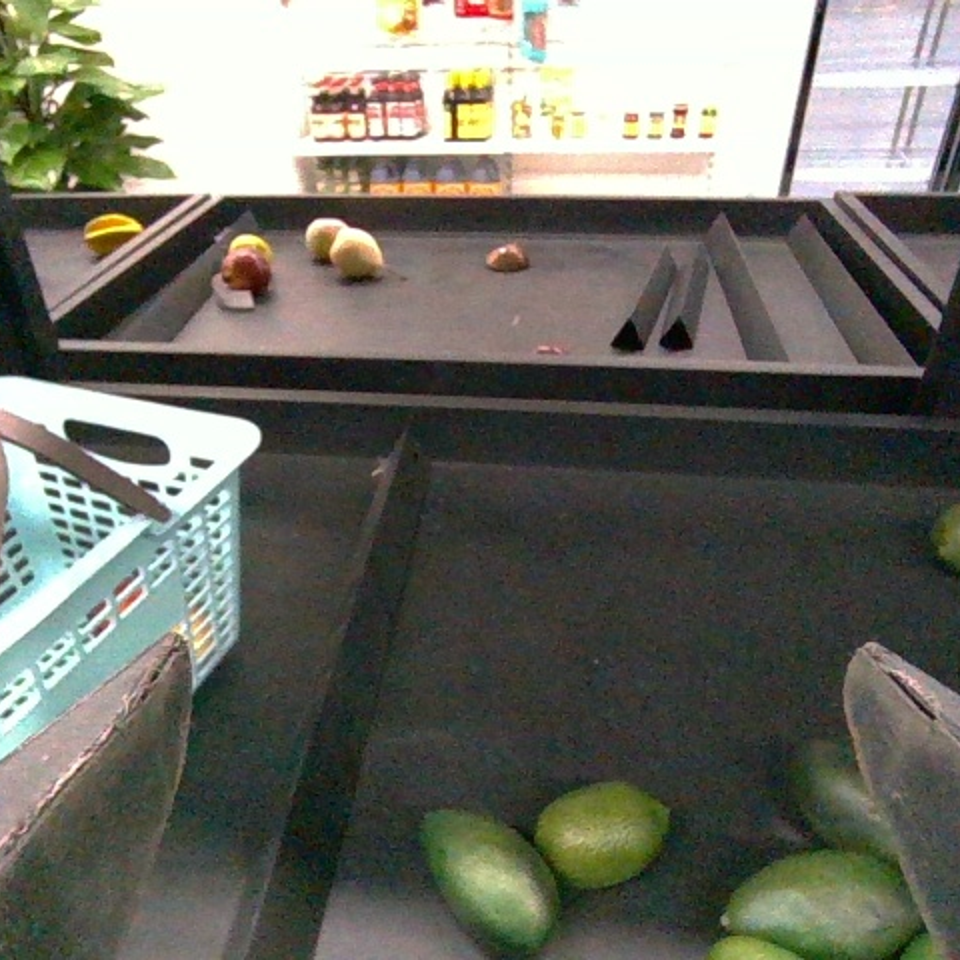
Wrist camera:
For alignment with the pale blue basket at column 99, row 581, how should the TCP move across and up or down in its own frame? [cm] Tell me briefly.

Shift 19.6 centimeters to the left and 18.3 centimeters down.

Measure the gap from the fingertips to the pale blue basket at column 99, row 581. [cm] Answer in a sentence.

The Euclidean distance from the gripper fingertips to the pale blue basket at column 99, row 581 is 37.6 centimeters.

